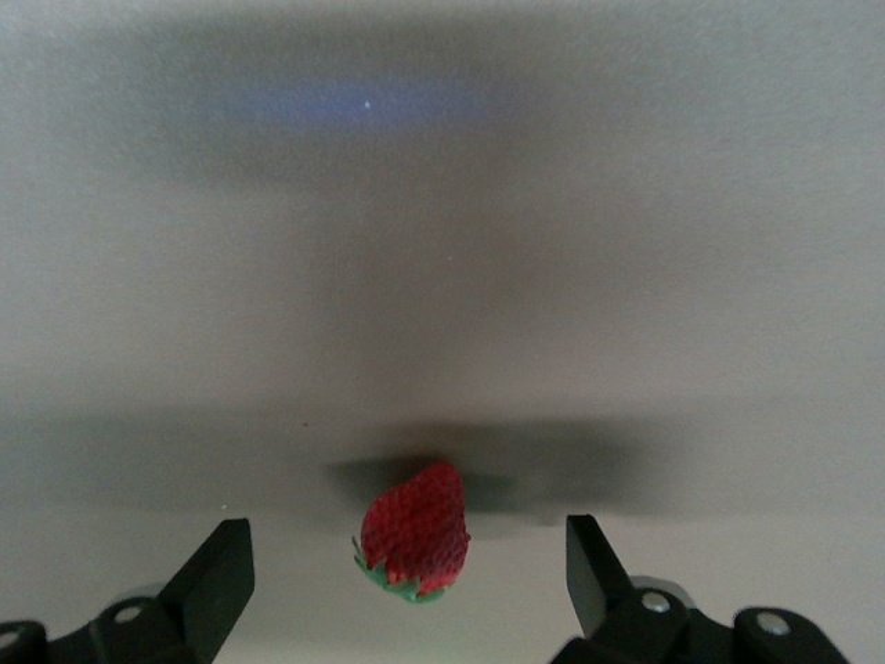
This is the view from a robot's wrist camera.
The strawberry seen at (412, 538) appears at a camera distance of 148 mm.
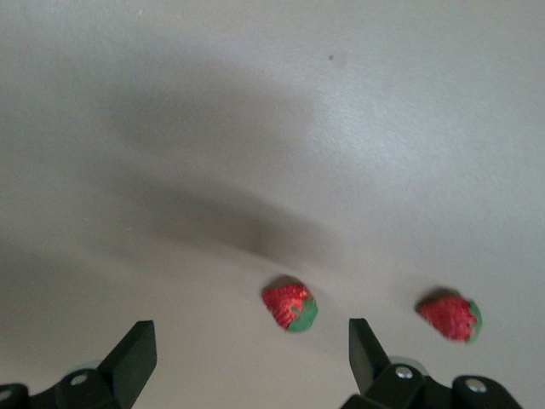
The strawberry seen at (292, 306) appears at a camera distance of 220 mm.
